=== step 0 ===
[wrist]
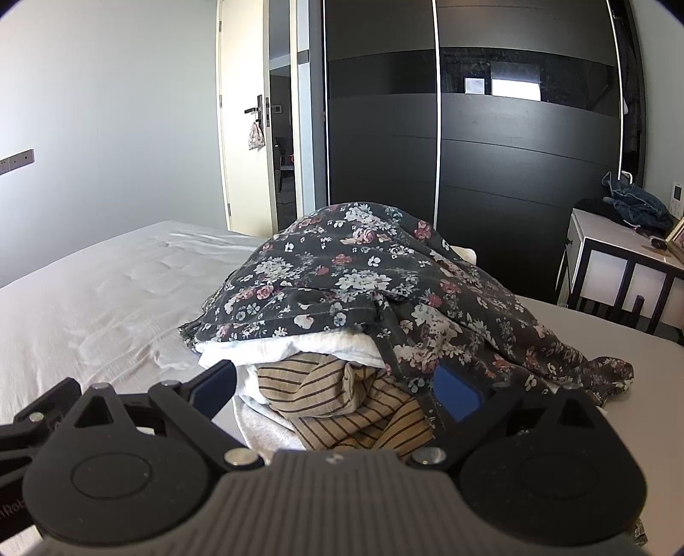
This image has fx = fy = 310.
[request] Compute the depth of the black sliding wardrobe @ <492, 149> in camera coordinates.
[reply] Approximately 132.4 centimetres.
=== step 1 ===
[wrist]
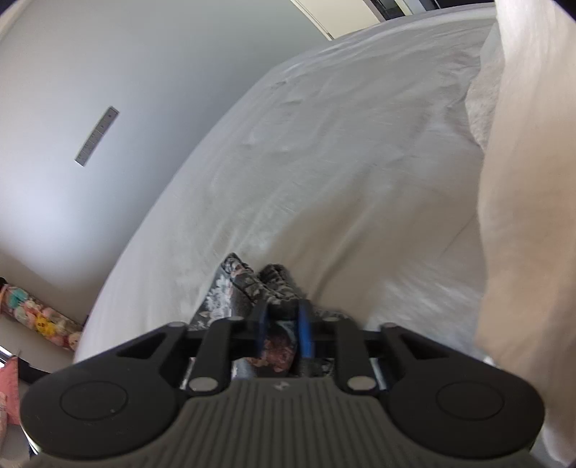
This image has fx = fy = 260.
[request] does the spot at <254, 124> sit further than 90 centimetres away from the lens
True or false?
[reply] False.
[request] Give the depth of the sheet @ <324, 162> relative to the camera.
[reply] 27.8 centimetres, roughly.
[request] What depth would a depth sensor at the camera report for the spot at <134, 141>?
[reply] It's about 155.6 centimetres away.
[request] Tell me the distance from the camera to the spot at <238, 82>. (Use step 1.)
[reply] Its depth is about 168.8 centimetres.
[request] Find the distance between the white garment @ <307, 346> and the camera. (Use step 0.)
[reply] 30.4 centimetres or so.
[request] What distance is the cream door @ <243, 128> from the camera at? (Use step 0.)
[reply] Depth: 206.5 centimetres.
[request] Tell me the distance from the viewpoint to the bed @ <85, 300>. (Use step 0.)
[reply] I'd say 64.4 centimetres.
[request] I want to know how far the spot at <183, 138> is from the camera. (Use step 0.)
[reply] 213.2 centimetres from the camera.
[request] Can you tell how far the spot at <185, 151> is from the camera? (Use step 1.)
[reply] Maybe 172.8 centimetres.
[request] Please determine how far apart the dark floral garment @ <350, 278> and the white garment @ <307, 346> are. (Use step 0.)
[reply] 9.5 centimetres
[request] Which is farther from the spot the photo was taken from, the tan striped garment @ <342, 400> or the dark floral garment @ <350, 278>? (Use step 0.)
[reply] The dark floral garment is further.
